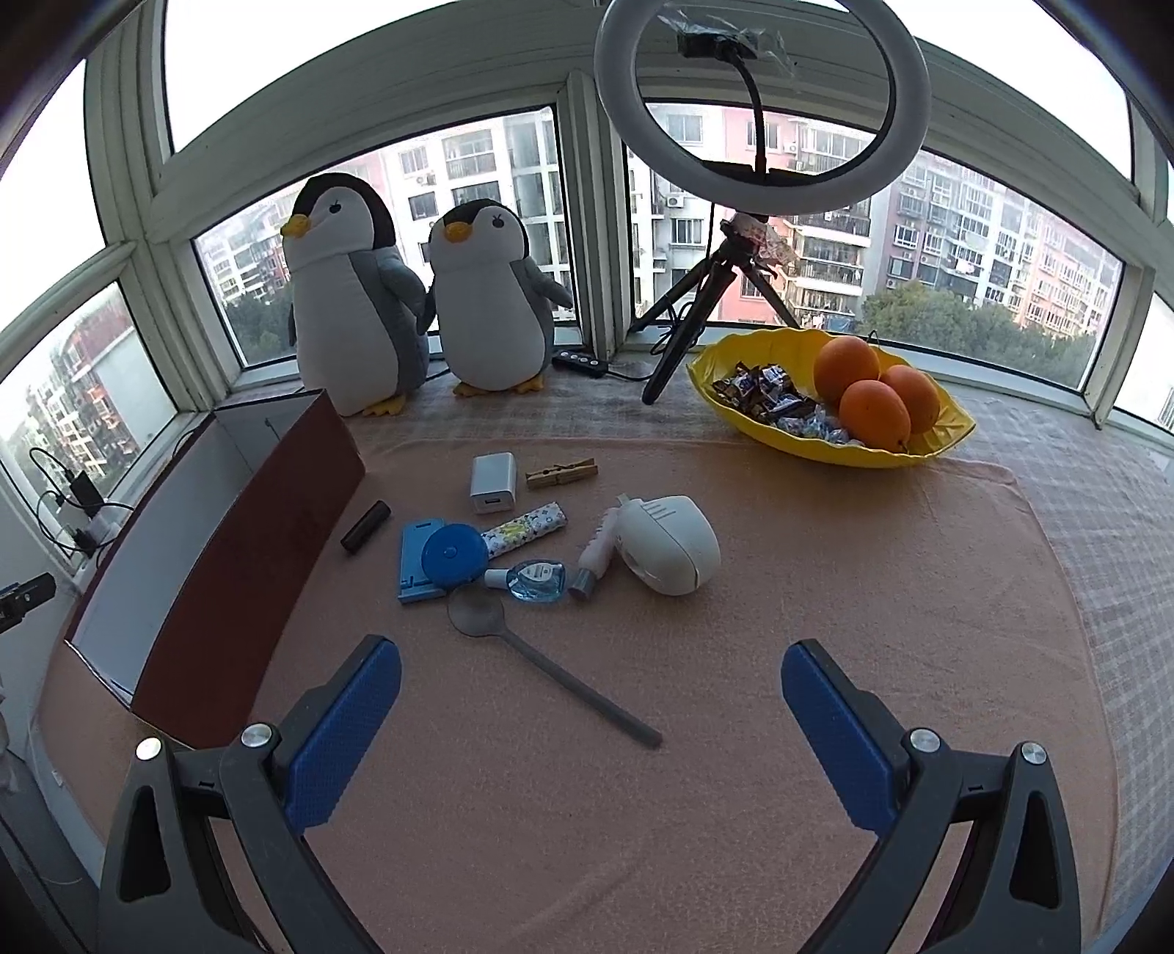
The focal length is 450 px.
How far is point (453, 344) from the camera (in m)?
0.453
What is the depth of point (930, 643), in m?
0.246
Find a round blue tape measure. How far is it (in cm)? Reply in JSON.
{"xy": [454, 558], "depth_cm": 31.2}
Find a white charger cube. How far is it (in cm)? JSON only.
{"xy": [495, 472], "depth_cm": 36.8}
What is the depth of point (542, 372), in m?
0.519
